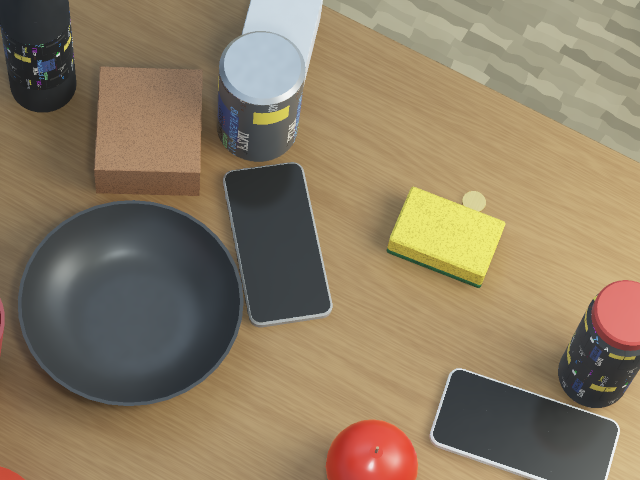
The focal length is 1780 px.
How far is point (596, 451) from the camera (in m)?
1.495
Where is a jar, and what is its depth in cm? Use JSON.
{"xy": [604, 347], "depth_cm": 141.1}
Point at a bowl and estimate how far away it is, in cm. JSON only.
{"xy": [130, 303], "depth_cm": 152.7}
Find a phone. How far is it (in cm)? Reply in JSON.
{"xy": [277, 244], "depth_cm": 155.7}
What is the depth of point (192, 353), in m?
1.505
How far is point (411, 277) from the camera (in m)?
1.562
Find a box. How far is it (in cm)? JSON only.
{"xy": [148, 131], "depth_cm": 155.4}
